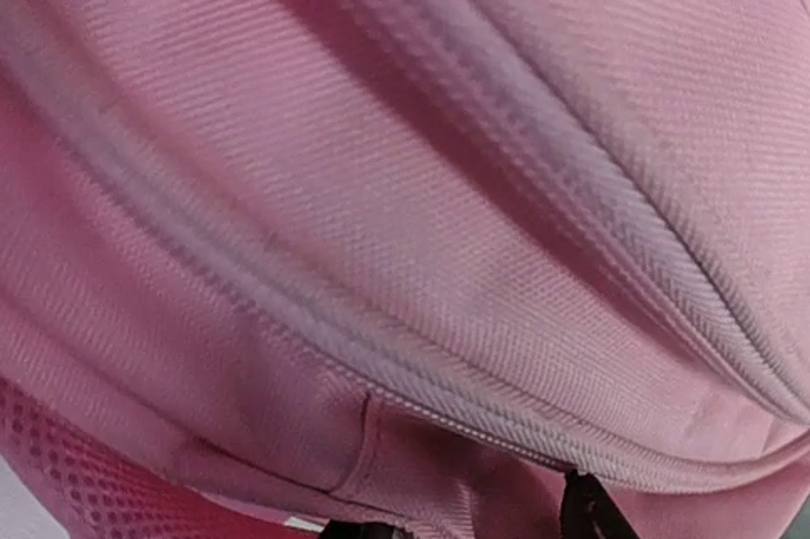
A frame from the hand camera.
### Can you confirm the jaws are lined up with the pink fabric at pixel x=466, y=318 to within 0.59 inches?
No.

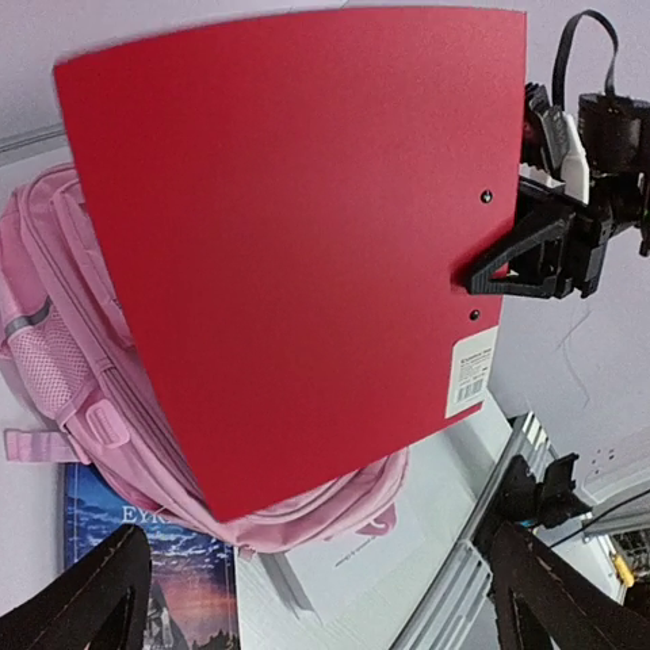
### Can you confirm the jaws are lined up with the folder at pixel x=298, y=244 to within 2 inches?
Yes.

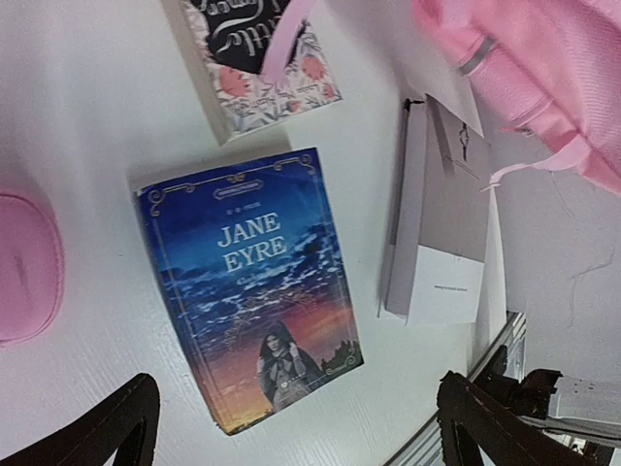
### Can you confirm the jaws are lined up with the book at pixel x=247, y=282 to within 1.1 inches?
No.

